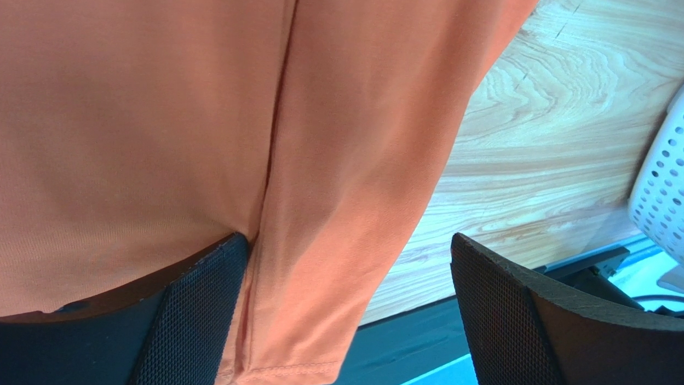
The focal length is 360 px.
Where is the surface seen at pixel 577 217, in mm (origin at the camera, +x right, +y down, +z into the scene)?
(213, 22, 315)

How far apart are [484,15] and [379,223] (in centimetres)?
9.9

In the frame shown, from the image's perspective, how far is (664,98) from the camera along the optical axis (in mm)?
255

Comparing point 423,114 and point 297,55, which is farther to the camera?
point 423,114

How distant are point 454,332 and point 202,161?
0.293 metres

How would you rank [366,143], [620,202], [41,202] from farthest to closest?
[620,202], [366,143], [41,202]

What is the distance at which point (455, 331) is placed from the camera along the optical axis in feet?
1.080

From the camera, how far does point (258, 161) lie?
13.4 cm

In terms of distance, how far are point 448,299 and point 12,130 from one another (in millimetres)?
284

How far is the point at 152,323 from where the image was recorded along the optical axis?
0.080 metres

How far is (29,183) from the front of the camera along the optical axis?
4.13 inches

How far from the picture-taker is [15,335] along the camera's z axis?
0.048 metres

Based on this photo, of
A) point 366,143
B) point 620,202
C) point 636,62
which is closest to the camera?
point 366,143

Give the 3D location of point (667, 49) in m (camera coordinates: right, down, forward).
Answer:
(0.206, -0.090, 0.219)

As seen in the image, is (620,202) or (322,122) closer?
(322,122)

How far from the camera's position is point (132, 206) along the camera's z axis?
123mm

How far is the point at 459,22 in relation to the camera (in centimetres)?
13.6

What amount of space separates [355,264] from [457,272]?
0.193 ft

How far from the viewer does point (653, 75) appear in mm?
230

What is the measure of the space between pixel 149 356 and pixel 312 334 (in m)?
0.127

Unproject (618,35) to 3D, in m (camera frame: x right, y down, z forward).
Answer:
(0.150, -0.085, 0.188)

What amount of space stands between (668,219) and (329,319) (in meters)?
0.303

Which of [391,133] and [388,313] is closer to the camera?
[391,133]
